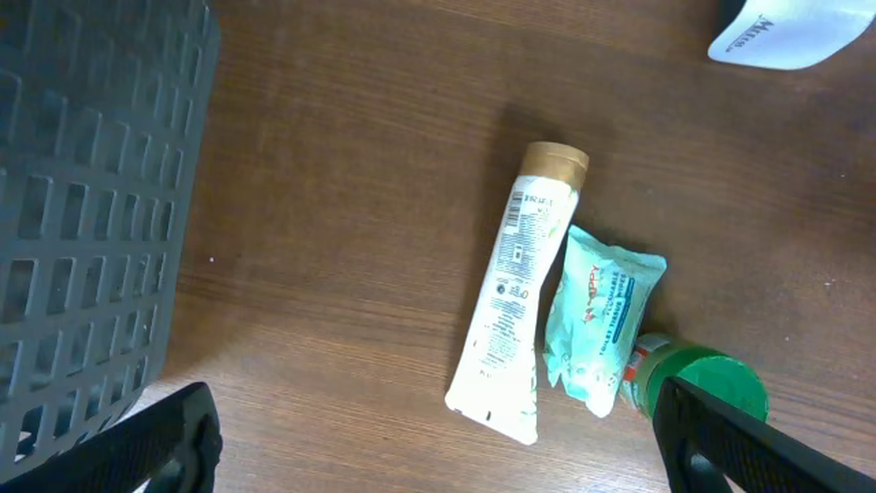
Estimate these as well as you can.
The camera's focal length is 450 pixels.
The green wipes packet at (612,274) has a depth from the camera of 32.1 cm.
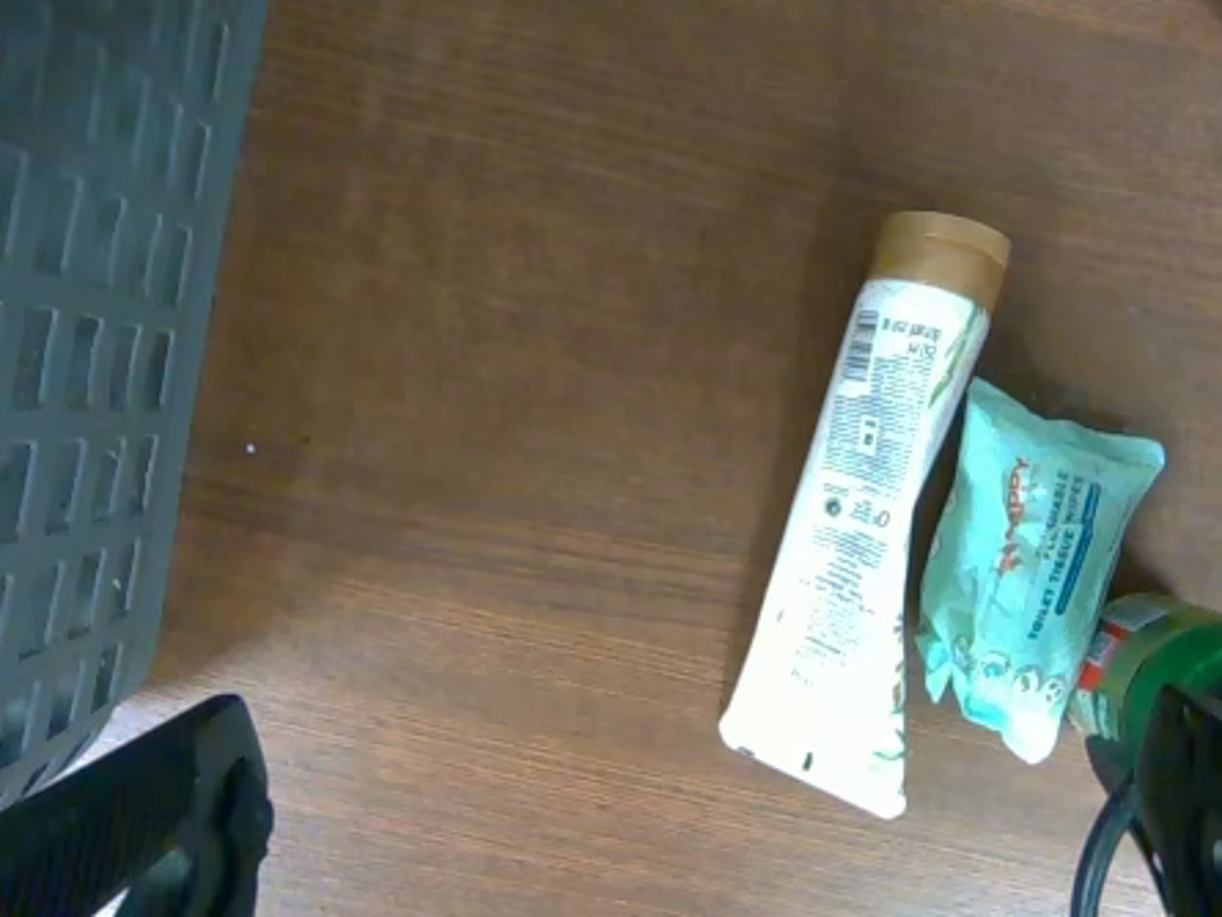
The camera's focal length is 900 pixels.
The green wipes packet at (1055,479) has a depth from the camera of 32.0 cm.
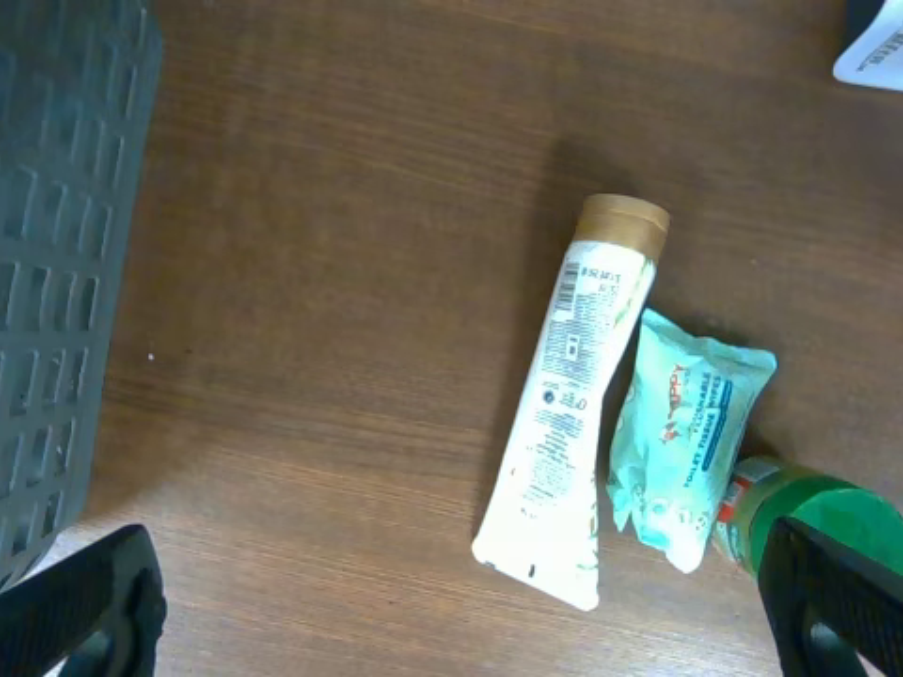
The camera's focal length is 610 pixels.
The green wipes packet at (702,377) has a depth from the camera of 32.1 cm.
